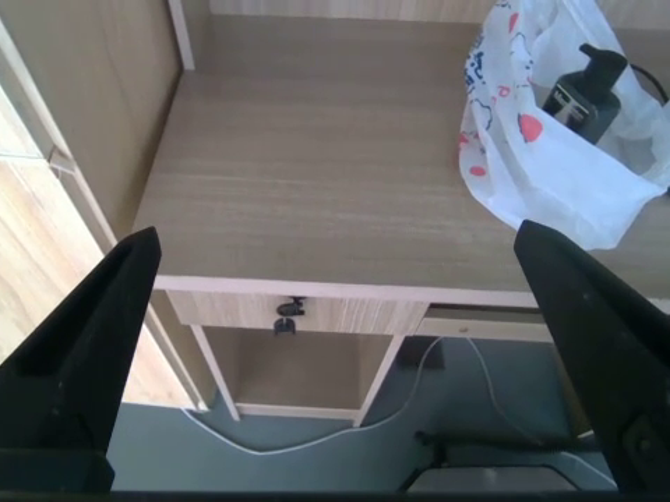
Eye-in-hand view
(1) whats closer to the camera the bottle near x=579, y=94 or the point at x=264, y=432
Solution: The bottle near x=579, y=94
(2) Depth of the bag near x=552, y=126 from the viewer (centimeters)?
Solution: 43.3 cm
(3) Which is at a greater distance from the camera, the point at x=120, y=169 or the point at x=52, y=128?
Solution: The point at x=120, y=169
(4) Kindly provide the distance between the bag near x=552, y=126 and the bottle near x=579, y=94. [centimeters]
Solution: 7.8 cm
(5) quick q: the point at x=651, y=177 under 70 cm from the cam?
Solution: Yep
(6) What's the depth of the point at x=466, y=293 in this frame (centimeters)?
Solution: 45.5 cm
(7) how far away is the point at x=455, y=241 from the camera in this shot
[centimeters]
Solution: 48.3 cm
